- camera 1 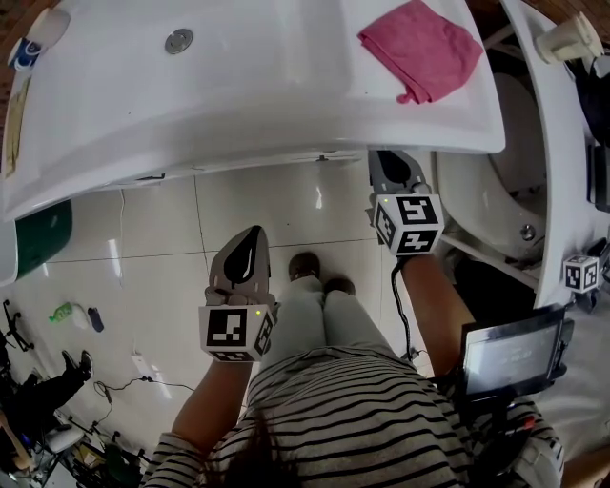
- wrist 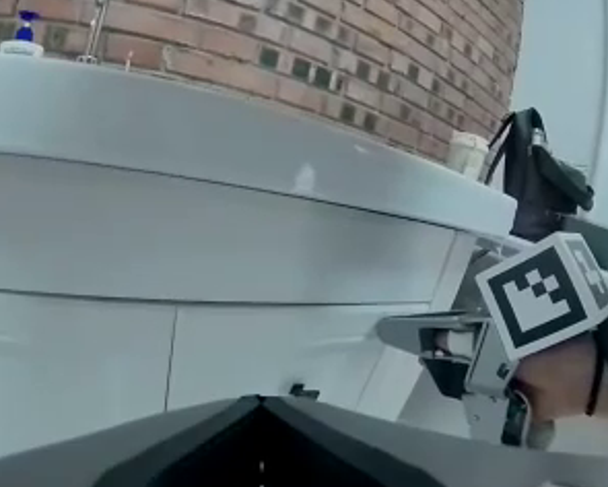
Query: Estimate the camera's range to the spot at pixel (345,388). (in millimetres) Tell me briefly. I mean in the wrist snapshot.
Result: Depth: 344 mm.
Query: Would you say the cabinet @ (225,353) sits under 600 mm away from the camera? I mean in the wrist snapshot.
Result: Yes
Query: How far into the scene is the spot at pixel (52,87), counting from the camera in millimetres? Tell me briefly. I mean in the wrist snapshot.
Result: Estimated at 107 mm.
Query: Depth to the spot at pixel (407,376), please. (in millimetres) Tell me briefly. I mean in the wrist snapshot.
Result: Somewhere near 403 mm.
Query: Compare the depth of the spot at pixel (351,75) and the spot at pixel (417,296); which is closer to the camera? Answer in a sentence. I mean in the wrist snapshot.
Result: That's the spot at pixel (417,296).
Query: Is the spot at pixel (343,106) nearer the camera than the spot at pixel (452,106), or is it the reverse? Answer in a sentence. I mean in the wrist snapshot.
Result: The spot at pixel (343,106) is in front.
